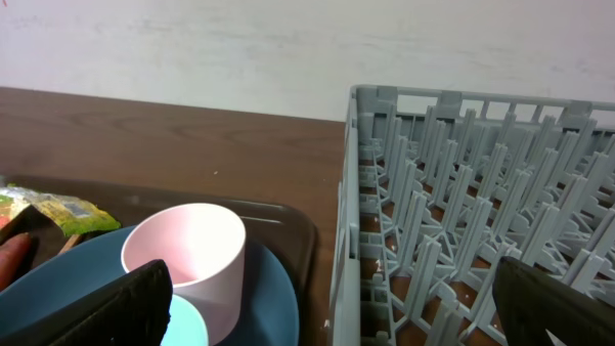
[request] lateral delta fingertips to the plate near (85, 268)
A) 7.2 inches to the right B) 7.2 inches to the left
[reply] B
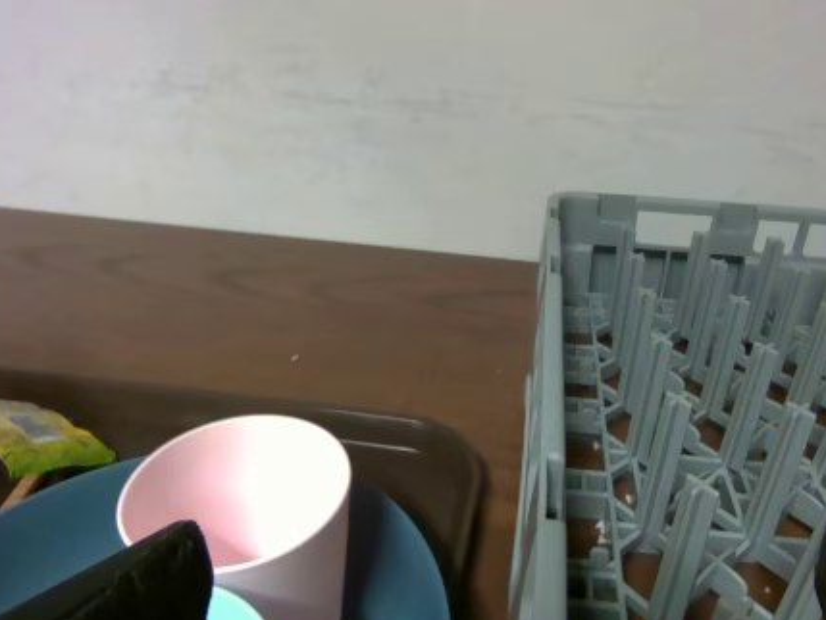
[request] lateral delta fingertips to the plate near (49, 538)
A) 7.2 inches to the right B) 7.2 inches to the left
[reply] B
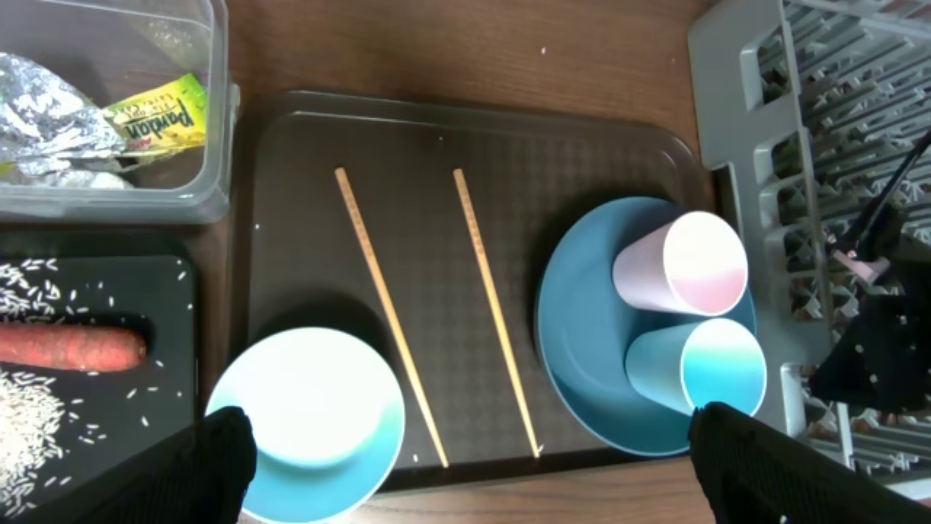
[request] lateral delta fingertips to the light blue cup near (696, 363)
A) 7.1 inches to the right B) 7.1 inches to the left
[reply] A
